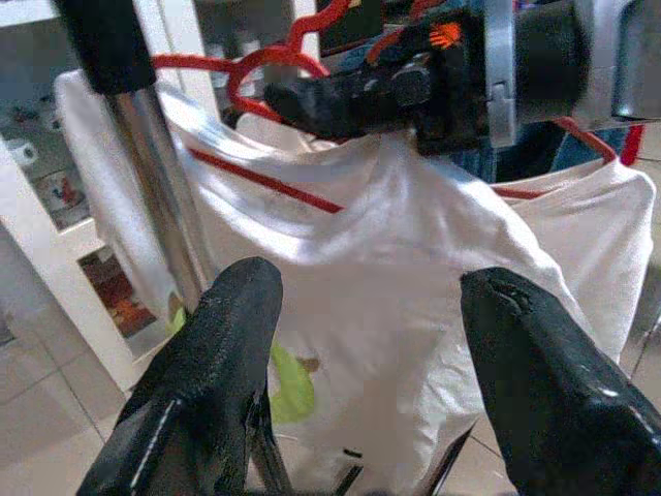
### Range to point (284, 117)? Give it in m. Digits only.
0.208

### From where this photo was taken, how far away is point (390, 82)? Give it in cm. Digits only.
17.9

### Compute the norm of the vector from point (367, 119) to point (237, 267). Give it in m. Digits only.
0.121

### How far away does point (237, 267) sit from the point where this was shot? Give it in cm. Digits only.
9.7

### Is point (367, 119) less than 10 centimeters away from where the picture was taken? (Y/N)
N

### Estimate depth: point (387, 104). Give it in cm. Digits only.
18.5

